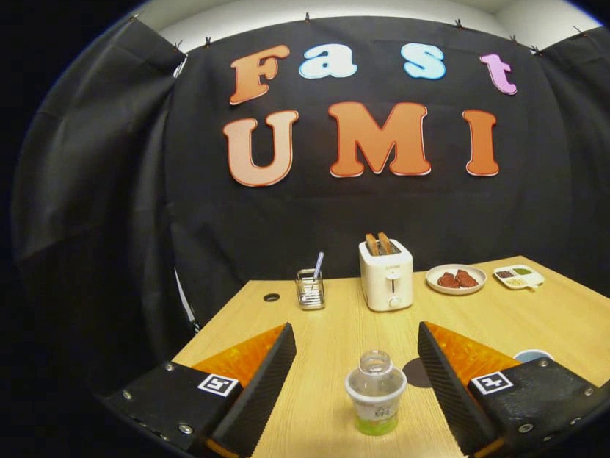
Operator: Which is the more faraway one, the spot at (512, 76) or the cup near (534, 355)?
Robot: The spot at (512, 76).
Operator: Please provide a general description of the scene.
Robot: A light wooden table stands before a dark curtain on which large colourful letters are displayed. On the table are a white toaster holding slices of bread, a wire holder, dishes of food and a clear bottle in a cup. The two jaws of a gripper extend into the view from the lower edge.
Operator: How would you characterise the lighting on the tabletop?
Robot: The tabletop is brightly and fairly evenly lit.
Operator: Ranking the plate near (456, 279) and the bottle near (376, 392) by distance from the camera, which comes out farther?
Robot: The plate.
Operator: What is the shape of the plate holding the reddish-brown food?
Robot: The plate is round.
